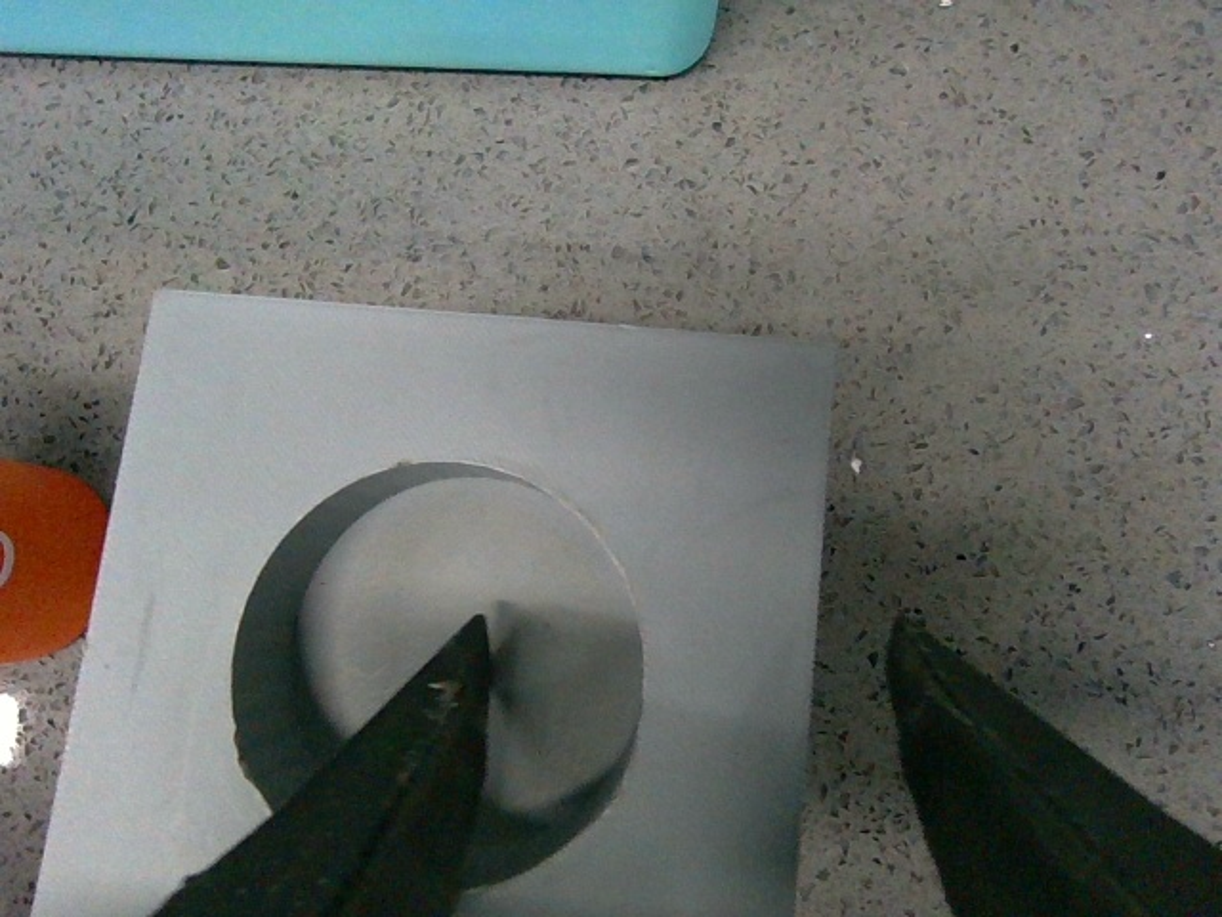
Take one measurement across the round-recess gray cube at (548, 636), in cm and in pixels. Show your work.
True span: about 9.1 cm
Opposite edges: (94, 603), (812, 656)
Span in pixels = sqrt((812 - 94)^2 + (656 - 603)^2) = 720 px
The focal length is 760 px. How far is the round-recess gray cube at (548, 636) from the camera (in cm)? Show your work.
Depth = focal length * true span / span in pixels = 760 * 9.1 / 720 = 9.6 cm
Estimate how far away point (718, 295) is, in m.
0.179
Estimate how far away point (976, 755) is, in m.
0.078
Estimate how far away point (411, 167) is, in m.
0.188
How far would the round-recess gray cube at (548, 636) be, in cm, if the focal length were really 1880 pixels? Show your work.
Depth = focal length * true span / span in pixels = 1880 * 9.1 / 720 = 23.8 cm
